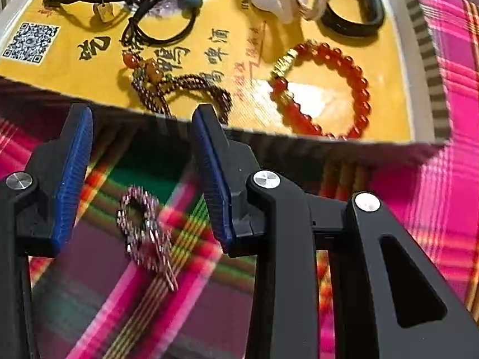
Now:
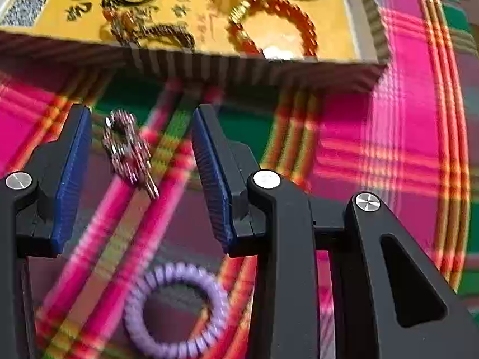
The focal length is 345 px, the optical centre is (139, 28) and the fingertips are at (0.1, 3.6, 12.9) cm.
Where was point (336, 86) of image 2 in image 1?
[386, 161]
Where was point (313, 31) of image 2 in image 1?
[366, 90]
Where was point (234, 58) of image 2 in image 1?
[281, 137]
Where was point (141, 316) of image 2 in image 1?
out of view
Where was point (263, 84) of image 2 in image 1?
[308, 157]
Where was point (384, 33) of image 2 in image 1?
[443, 99]
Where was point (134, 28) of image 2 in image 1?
[159, 79]
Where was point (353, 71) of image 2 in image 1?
[411, 150]
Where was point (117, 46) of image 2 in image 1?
[138, 101]
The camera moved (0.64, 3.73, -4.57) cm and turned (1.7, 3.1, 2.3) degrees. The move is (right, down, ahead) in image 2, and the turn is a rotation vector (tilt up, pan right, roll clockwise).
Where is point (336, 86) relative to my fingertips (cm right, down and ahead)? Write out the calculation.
Match in image 1: (386, 161)
Lens distortion: too large to triangulate
Estimated depth ~ 19.9 cm
Right of the camera ~ 13.1 cm
Down from the camera ~ 3.8 cm
From the fingertips = (right, down, depth) - fingertips = (13.1, 3.8, 19.9) - (0.1, 3.6, 12.9) = (13.0, 0.2, 7.0) cm
Between the fingers? no
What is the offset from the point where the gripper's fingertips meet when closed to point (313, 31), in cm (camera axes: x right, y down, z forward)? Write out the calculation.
Match in image 1: (366, 90)
Lens distortion: too large to triangulate
Estimated depth ~ 23.4 cm
Right of the camera ~ 13.0 cm
Down from the camera ~ 0.2 cm
From the fingertips = (right, down, depth) - fingertips = (13.0, 0.2, 23.4) - (0.1, 3.6, 12.9) = (12.9, -3.4, 10.5) cm
Between the fingers? no
